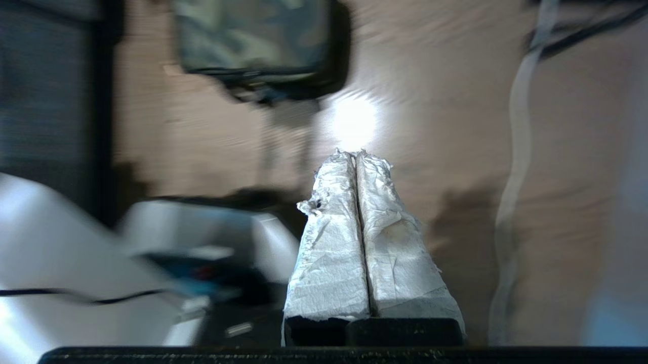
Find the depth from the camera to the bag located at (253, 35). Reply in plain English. It's about 60.4 cm away.
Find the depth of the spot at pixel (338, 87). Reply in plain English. It's about 75.0 cm away.
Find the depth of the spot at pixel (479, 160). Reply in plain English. It's about 70.4 cm away.
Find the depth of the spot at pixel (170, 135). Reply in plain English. It's about 85.3 cm away.
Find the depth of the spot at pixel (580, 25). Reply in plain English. It's about 63.1 cm away.
